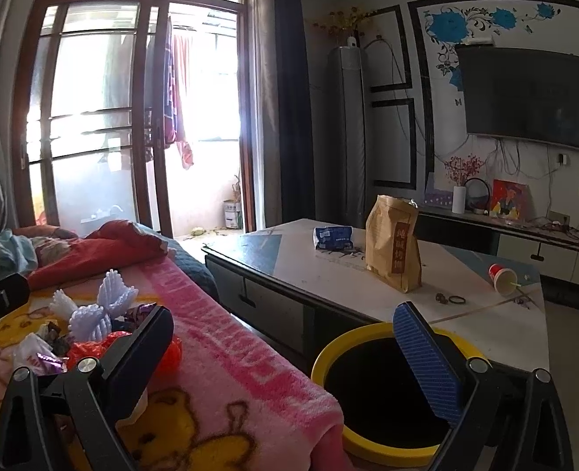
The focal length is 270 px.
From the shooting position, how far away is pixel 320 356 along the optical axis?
14.44 inches

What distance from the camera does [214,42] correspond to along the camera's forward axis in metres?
2.283

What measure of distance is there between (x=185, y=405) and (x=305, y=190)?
2042mm

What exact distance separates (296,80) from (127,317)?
2.082 m

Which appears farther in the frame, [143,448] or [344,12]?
[344,12]

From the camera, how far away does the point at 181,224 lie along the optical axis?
2.746 metres

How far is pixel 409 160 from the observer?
2.153 m

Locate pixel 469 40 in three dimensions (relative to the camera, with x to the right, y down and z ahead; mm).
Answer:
(1486, -1577, 1406)

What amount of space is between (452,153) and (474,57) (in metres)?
0.844

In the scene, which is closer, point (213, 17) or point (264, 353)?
point (264, 353)

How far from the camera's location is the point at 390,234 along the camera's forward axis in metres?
0.704

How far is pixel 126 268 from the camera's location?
559 mm

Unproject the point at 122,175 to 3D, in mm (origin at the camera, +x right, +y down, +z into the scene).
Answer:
(-1078, -394, 1495)

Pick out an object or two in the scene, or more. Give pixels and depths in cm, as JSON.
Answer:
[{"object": "tipped red cup", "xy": [502, 277], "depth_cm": 60.7}, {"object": "worktop", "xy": [324, 272], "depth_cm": 87.0}, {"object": "brown paper bag", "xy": [394, 246], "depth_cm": 69.8}, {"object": "yellow-rimmed bin", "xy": [342, 347], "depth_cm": 39.4}]

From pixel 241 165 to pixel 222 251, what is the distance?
119.1 centimetres

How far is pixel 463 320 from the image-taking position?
53.8 centimetres

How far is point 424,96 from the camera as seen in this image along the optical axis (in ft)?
6.198
